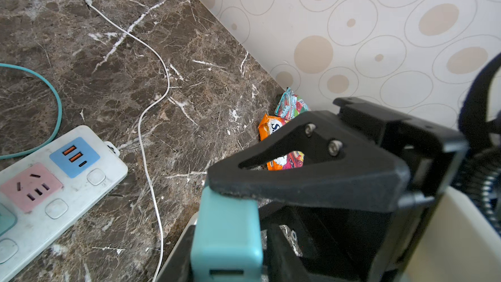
If I rotate the picture 270 degrees clockwise, is the gripper below or above the free pink socket?
Answer:
Above.
Were the white power strip swapped with the teal charger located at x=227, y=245, would the white power strip move toward the left side of the frame?
Answer:
No.
After a horizontal flip of the picture, would the white power strip sit further to the right or left than the teal charger?
Answer:
Right.
If the rule is 'grab the white power strip unless it is farther from the camera than the teal charger', should the white power strip be grabbed?
Answer:
No.
Applying a synthetic depth-of-field filter focused right near the lens, which would lose more detail, the free pink socket or the teal charger?
Answer:
The free pink socket.
If this picture were projected onto a translucent screen, which side would the free pink socket be on for someone watching from behind it: right or left?
Answer:
Right.
